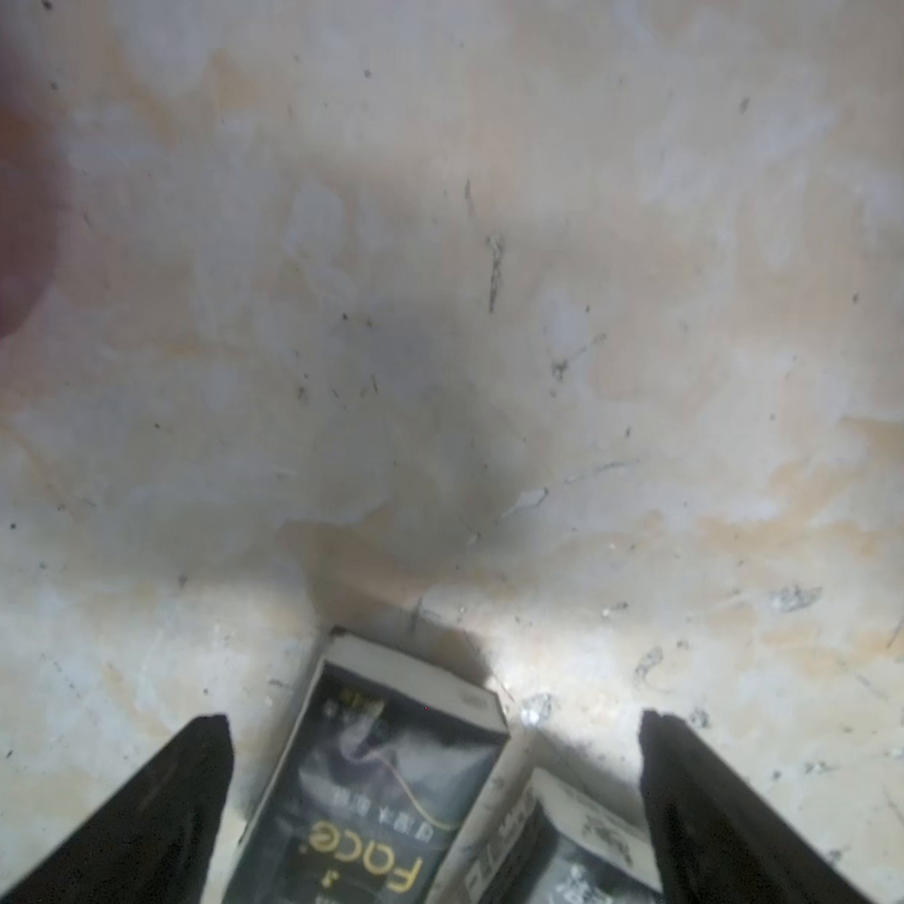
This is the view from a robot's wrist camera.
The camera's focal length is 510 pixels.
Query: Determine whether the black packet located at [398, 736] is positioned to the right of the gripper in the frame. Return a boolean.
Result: false
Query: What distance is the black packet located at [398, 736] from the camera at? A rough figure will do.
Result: 4 inches
